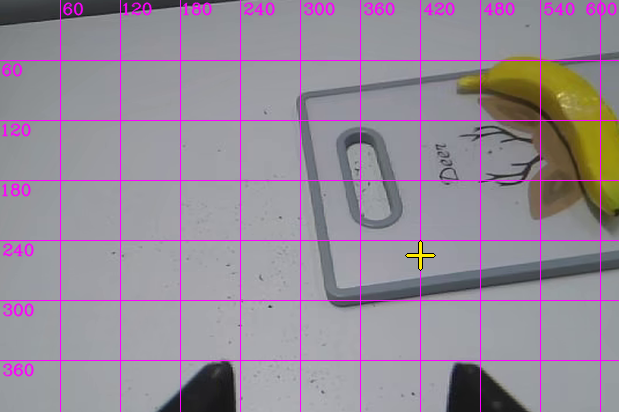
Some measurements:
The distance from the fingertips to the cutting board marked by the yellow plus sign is 0.292 meters.
